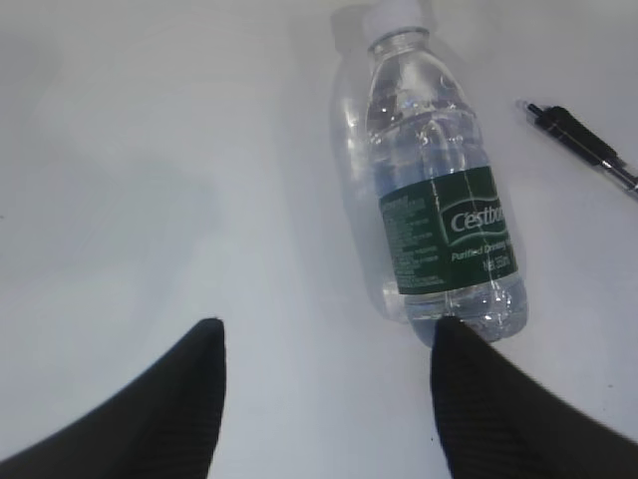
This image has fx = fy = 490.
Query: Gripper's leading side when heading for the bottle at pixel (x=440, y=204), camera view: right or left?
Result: Right.
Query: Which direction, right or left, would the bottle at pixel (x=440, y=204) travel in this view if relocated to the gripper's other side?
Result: Left.
